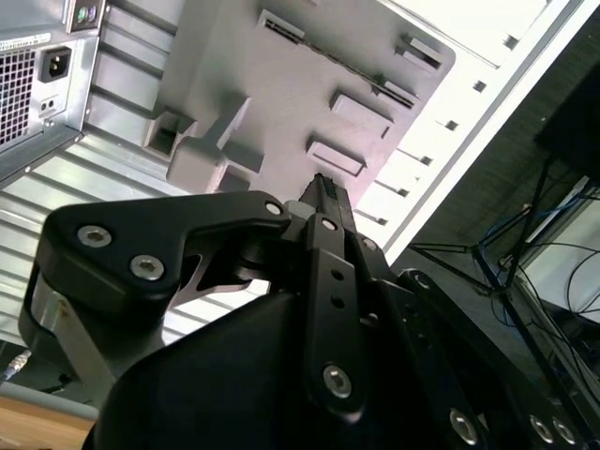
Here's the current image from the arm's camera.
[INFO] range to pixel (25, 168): 28.3 cm.
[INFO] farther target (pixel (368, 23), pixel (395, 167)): Pixel (395, 167).
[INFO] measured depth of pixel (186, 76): 32.5 cm.
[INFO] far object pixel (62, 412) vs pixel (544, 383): Pixel (544, 383).
